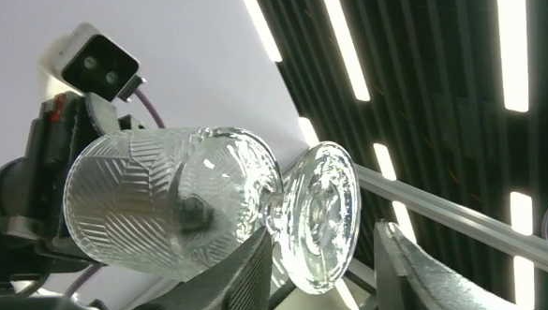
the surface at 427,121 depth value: 222.0 cm.
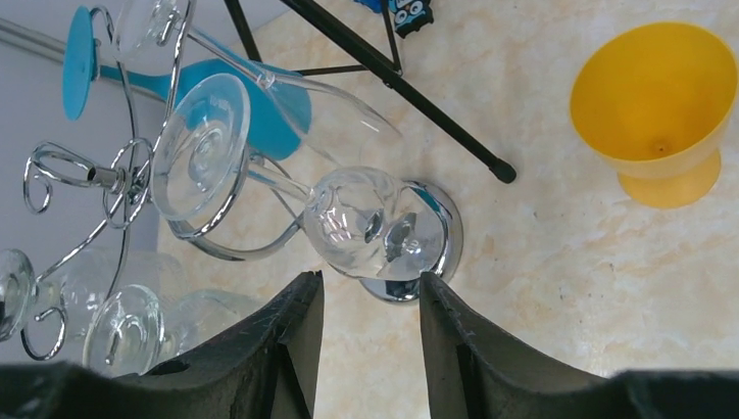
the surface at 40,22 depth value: 76.6 cm.
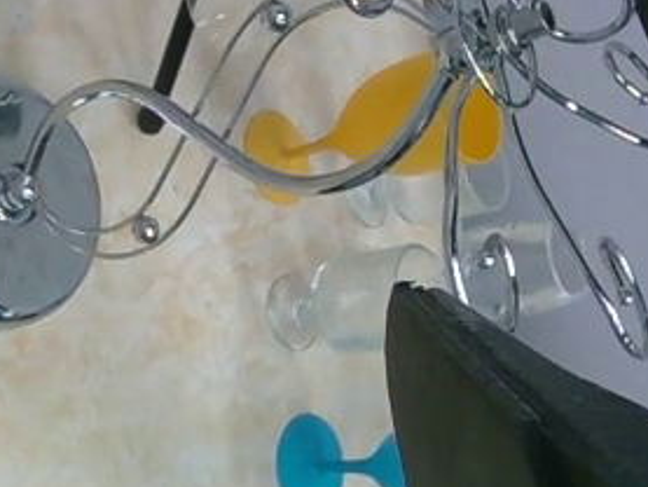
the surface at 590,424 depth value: 10.0 cm.
